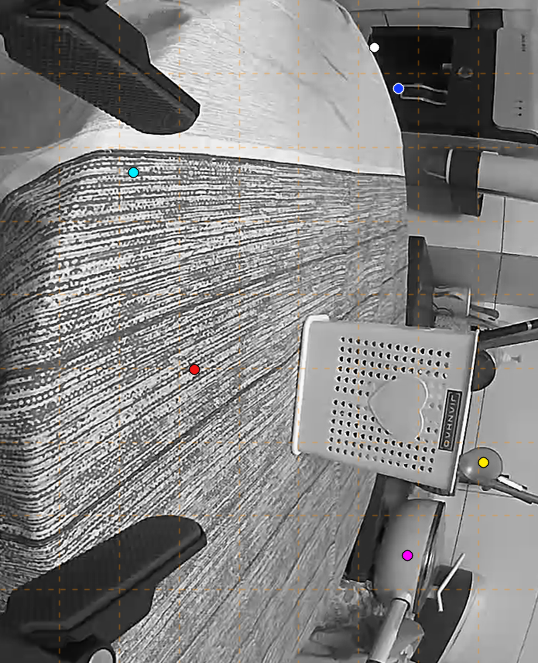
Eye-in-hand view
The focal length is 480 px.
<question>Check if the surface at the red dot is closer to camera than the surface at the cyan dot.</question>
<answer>Nope</answer>
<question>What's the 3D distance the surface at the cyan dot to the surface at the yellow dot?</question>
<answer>38.4 cm</answer>
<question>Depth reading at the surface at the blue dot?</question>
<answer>92.6 cm</answer>
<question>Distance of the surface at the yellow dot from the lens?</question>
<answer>40.3 cm</answer>
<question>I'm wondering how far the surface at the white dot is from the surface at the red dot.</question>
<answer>103.3 cm</answer>
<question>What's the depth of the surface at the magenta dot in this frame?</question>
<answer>89.0 cm</answer>
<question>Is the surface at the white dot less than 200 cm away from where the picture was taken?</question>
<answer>Yep</answer>
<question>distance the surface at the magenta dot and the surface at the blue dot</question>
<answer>101.5 cm</answer>
